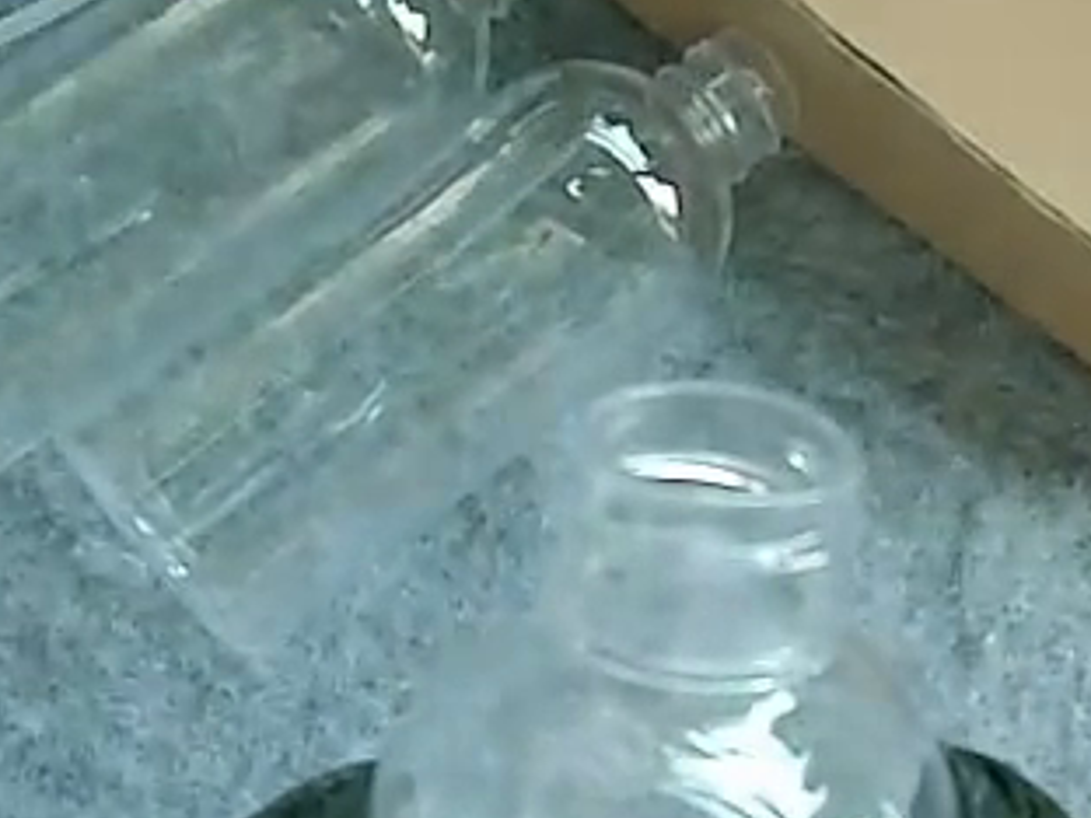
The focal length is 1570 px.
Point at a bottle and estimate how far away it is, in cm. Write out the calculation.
Position in the image: (43, 246)
Opposite edges: (112, 11), (286, 269)
Apparent size = √((286 − 112)² + (269 − 11)²) = 311 px
Physical size ≈ 4.7 cm
Distance = focal length × physical size / apparent size = 1570 × 4.7 / 311 = 23.7 cm
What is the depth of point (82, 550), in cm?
22.6
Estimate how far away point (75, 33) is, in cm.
23.7
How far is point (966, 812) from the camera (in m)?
0.12
